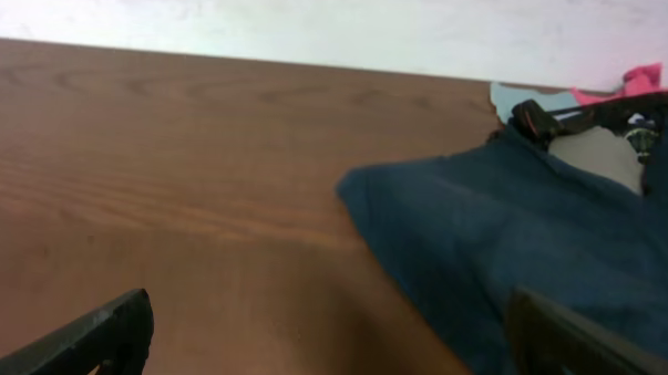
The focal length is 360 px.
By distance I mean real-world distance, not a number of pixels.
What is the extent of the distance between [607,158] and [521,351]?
44.4cm

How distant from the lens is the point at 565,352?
0.236 feet

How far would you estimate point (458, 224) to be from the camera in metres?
0.337

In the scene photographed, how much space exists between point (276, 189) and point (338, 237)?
0.297 ft

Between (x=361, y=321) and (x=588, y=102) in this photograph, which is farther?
(x=588, y=102)

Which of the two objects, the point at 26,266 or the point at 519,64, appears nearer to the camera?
the point at 26,266

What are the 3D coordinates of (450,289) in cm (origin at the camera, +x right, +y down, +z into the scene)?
(10.2, 8.9, 31.7)

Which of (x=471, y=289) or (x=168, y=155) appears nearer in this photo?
(x=471, y=289)

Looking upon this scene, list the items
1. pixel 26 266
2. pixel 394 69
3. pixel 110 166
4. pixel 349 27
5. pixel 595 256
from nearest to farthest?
1. pixel 595 256
2. pixel 26 266
3. pixel 110 166
4. pixel 349 27
5. pixel 394 69

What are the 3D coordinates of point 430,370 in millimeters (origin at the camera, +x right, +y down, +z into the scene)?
(74, 141, 278)

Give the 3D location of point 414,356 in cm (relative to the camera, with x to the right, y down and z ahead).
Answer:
(6.3, 13.3, 28.4)

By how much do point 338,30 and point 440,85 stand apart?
17.9 cm

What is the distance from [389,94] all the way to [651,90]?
37.4 centimetres

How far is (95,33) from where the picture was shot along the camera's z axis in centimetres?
57.0

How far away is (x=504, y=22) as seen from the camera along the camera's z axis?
0.517 m

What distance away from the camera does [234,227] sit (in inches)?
14.06

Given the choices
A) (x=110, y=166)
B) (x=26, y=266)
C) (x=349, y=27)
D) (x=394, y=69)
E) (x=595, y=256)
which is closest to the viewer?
(x=595, y=256)

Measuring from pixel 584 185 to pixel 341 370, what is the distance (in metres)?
0.298

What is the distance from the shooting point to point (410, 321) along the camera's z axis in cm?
30.3

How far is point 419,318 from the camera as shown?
0.306 metres

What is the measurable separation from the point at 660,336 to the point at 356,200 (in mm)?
243

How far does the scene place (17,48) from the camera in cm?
56.7

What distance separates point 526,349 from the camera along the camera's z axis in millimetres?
85
